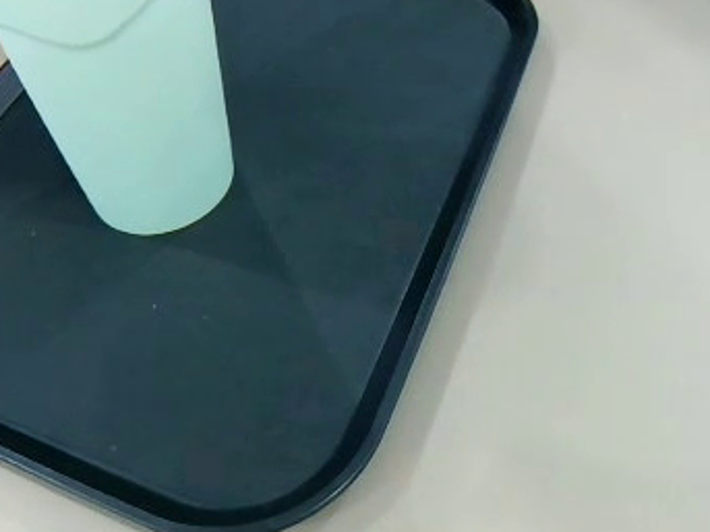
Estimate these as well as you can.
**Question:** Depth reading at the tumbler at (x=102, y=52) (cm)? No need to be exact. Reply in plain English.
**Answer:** From the lens, the tumbler at (x=102, y=52) is about 23 centimetres away.

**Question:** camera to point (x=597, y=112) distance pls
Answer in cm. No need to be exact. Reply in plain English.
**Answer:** The distance between the lens and point (x=597, y=112) is 35 centimetres.

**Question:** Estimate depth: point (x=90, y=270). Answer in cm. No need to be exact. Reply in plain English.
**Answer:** Point (x=90, y=270) appears at a camera distance of 30 centimetres.

